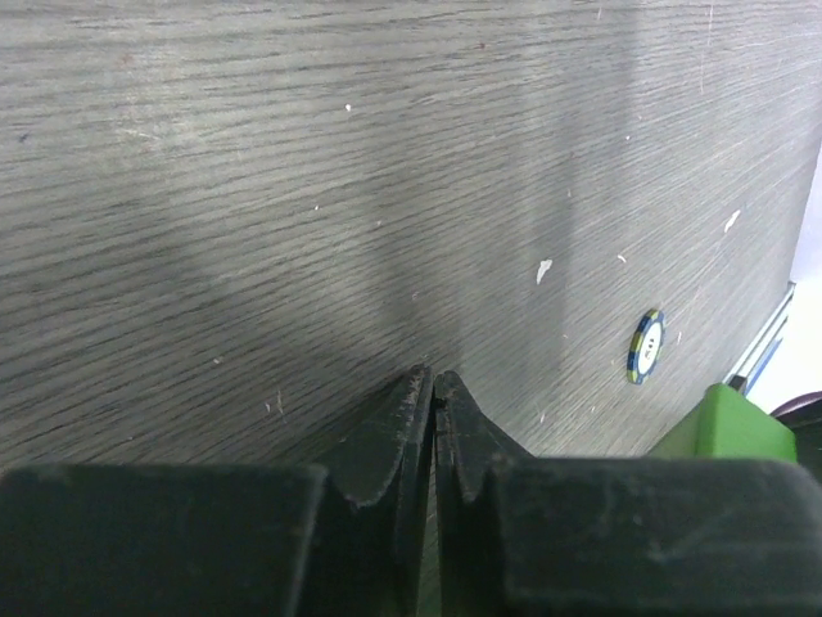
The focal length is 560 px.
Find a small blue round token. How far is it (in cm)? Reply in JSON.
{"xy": [649, 334], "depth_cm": 27.9}
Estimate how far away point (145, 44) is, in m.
0.080
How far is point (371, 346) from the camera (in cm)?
13.3
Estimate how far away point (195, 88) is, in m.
0.087
